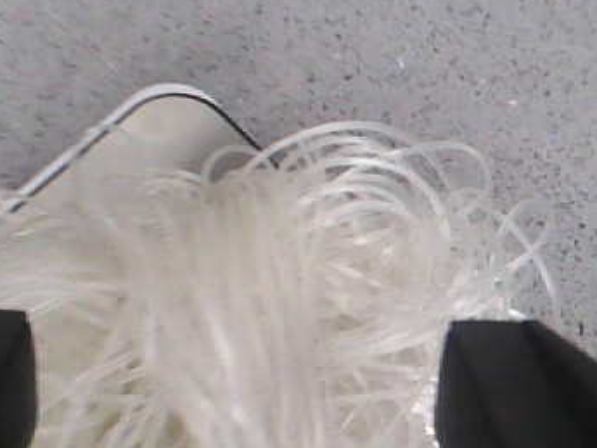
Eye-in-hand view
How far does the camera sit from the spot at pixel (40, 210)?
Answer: 24.6 cm
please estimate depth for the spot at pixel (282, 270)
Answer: 19.6 cm
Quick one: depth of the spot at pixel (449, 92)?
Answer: 32.1 cm
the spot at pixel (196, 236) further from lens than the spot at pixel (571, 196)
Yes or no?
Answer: no
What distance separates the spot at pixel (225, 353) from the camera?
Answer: 18.7 cm
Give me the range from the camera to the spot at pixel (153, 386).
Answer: 19.6 cm
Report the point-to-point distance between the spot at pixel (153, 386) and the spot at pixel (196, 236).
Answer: 3.6 cm
